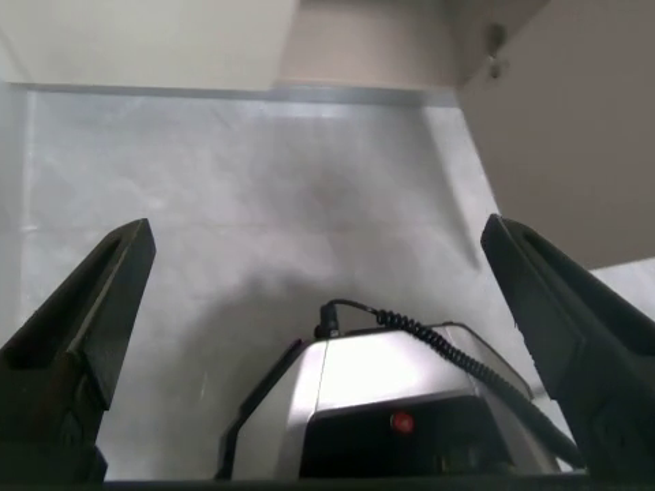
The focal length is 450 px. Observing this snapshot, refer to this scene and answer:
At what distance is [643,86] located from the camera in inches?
23.60

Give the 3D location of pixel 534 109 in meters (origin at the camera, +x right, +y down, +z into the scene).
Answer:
(0.337, -0.223, 0.762)

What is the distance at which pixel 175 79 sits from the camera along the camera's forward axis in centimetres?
73.5

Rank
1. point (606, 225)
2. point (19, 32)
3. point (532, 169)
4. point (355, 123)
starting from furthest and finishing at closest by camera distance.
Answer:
point (355, 123) > point (532, 169) > point (606, 225) > point (19, 32)

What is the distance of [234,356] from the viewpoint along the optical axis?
31.06 inches

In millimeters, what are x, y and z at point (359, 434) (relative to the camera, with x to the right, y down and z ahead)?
(39, 241, 566)

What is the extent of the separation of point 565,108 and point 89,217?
810mm

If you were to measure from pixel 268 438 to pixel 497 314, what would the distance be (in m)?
0.608

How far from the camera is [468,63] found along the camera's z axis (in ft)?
2.900

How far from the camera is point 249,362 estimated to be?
0.794 meters

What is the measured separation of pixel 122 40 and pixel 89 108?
0.247 metres

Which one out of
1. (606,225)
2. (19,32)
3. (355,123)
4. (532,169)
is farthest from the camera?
(355,123)

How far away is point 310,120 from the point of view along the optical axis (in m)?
0.945

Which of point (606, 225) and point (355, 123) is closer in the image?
point (606, 225)

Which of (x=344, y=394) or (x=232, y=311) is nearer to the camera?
(x=344, y=394)

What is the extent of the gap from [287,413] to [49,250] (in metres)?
0.517

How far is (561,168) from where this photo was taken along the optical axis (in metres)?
0.734

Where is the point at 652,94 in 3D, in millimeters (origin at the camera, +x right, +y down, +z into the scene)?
(406, -189, 592)

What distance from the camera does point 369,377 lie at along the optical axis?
0.591 m

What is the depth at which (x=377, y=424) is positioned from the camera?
576 millimetres

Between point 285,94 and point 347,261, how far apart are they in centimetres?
36.3

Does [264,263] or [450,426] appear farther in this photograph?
[264,263]

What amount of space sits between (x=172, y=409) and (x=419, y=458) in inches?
16.49
